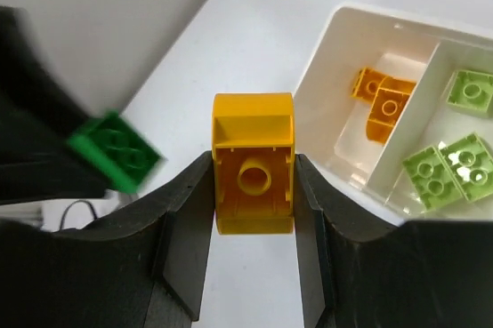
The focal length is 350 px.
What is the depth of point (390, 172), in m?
0.300
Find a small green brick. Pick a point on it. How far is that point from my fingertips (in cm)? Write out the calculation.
Where the fingertips would meet: at (254, 160), depth ≈ 14.9 cm
Small green brick: at (472, 95), depth ≈ 29.6 cm
Forward = object depth - fingertip depth = 29.6 - 14.9 = 14.7 cm
Right of the fingertips ≈ 18.0 cm
Down from the fingertips ≈ -3.6 cm
Straight-line distance = √(forward² + right² + down²) = √(14.7² + 18.0² + (-3.6)²) = 23.5 cm
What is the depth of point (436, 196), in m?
0.286
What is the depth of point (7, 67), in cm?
20.5
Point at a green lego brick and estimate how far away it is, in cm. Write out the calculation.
Pixel: (113, 147)
Edges: (87, 123), (143, 178)
Span in pixels = √((143 - 87)² + (178 - 123)²) = 78 px
Real span ≈ 4.8 cm
Depth = focal length · real span / span in pixels = 350 · 4.8 / 78 = 21.5 cm
